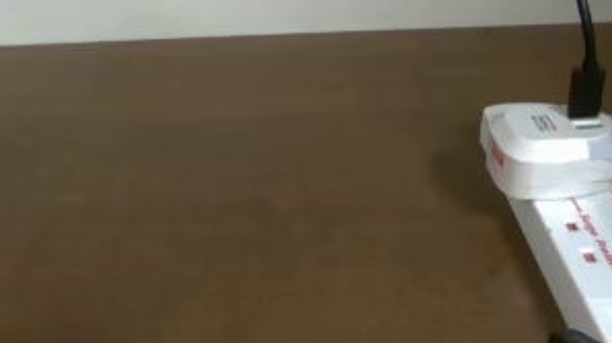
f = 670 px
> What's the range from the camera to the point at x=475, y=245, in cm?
38.4 cm
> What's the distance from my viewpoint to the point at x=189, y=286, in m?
0.352 m
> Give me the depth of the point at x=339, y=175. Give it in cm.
43.6 cm
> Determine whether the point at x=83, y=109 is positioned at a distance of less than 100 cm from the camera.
yes
